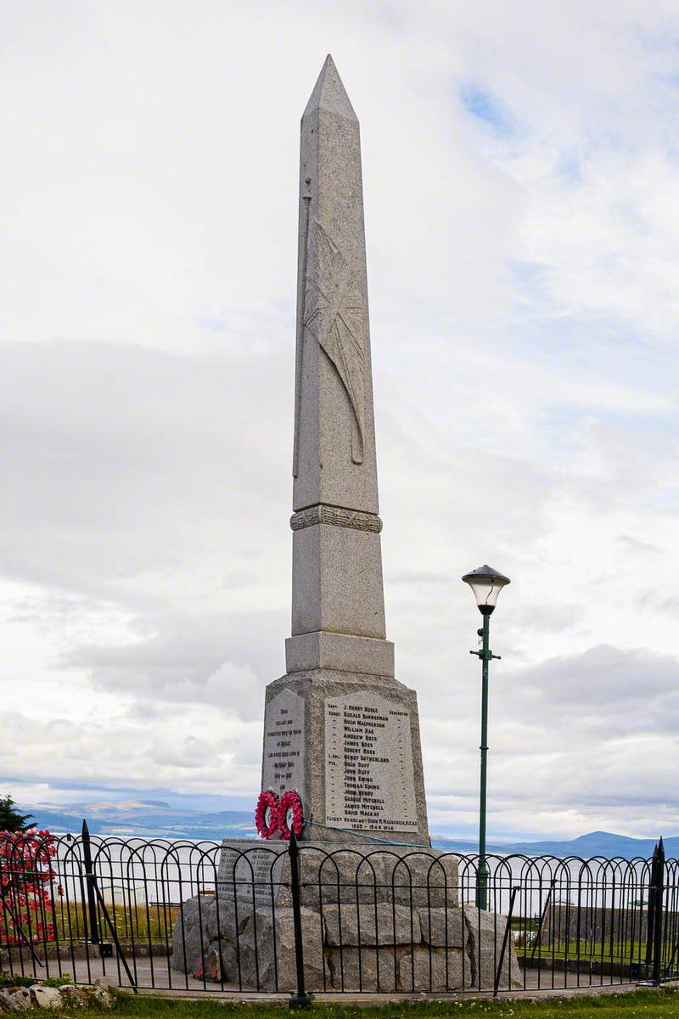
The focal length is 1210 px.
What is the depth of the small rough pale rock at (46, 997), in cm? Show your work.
Opposite edges: (33, 997), (62, 997)
Real span ≈ 22.5 cm
Apparent span = 62 - 33 = 29 px
Distance = focal length * real span / apparent span = 1210 * 22.5 / 29 = 938.8 cm
